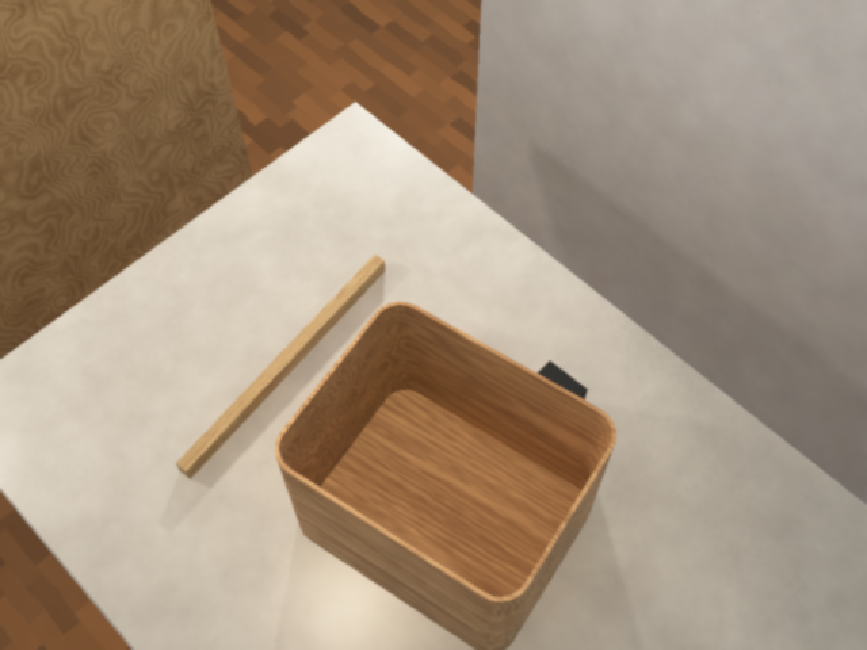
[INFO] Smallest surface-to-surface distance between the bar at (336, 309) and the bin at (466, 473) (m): 0.09 m
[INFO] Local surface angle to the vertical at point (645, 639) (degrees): 90°
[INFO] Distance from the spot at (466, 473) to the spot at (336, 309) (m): 0.22 m
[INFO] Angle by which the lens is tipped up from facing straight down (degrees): 30°
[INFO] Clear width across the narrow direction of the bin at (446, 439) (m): 0.17 m
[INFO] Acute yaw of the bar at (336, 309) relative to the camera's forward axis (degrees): 38°
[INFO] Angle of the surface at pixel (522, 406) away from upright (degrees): 0°
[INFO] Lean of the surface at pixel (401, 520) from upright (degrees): 90°
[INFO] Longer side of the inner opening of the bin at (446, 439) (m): 0.22 m
